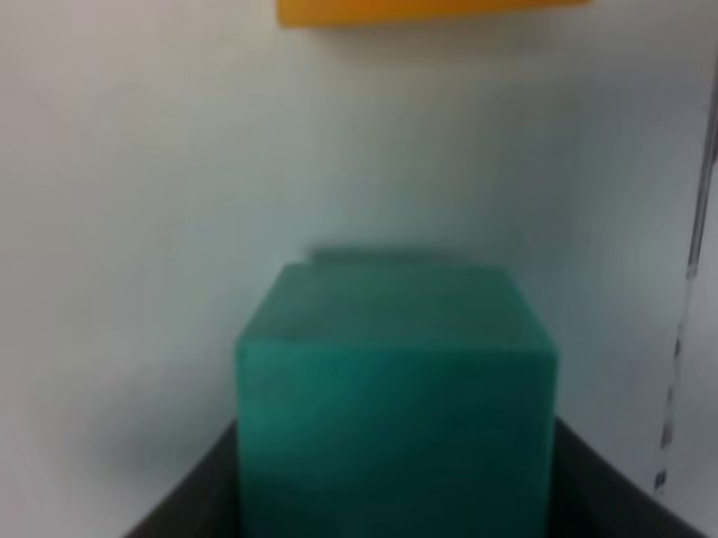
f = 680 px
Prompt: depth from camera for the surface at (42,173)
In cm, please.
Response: approx. 12.0 centimeters

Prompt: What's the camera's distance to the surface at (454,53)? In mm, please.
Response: approx. 119 millimeters

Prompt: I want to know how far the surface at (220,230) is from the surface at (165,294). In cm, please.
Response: approx. 1.7 centimeters

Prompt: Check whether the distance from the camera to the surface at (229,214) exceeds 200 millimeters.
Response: no

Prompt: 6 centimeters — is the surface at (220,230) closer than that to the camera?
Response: no

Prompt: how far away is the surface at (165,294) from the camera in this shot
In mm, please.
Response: approx. 130 millimeters

